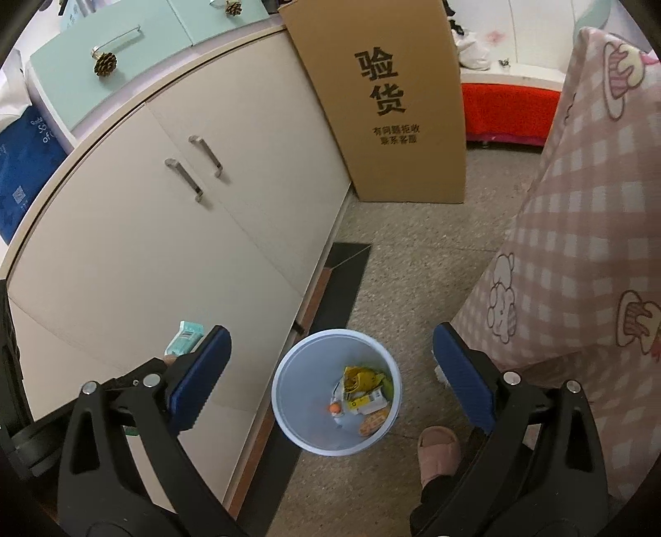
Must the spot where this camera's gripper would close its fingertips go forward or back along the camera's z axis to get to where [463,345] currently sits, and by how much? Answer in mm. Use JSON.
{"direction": "back", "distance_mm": 43}

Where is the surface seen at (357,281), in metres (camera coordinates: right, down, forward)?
(0.083, 0.089, 0.829)

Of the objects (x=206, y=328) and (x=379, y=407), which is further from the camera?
(x=379, y=407)

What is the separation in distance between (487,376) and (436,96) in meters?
0.749

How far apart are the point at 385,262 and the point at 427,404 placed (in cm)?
47.0

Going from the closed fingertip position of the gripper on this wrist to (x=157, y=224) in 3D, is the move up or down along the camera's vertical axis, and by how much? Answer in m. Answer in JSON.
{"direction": "up", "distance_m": 0.085}

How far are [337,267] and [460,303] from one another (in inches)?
16.93

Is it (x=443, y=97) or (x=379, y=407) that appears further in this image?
(x=443, y=97)

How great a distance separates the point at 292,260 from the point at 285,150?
30.5 cm

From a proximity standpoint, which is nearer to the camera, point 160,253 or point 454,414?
point 160,253

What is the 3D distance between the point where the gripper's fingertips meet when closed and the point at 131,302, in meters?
0.371

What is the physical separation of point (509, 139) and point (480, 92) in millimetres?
267

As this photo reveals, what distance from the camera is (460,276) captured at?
0.706m

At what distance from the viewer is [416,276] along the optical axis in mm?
765

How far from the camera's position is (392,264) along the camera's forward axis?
2.685 ft

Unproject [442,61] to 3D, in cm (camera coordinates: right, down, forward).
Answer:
(29.2, -51.0, 48.4)

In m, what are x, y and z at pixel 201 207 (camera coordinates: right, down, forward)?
(-0.247, -0.089, 0.430)

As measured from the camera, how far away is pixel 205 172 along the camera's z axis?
42.5 centimetres

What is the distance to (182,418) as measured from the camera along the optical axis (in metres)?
0.058

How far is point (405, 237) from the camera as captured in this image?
0.864 meters

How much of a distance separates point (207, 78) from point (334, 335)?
1.906 feet

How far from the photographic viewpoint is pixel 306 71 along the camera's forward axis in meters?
0.666

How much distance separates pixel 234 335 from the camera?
0.521 metres

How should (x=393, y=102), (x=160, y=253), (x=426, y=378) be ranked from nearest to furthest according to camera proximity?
(x=160, y=253), (x=426, y=378), (x=393, y=102)

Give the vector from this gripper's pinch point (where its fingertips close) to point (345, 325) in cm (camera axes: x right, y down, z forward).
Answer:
(4.0, 17.8, 62.2)

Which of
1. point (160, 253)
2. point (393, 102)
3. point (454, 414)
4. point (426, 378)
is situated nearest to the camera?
point (160, 253)

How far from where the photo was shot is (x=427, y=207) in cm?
91.2
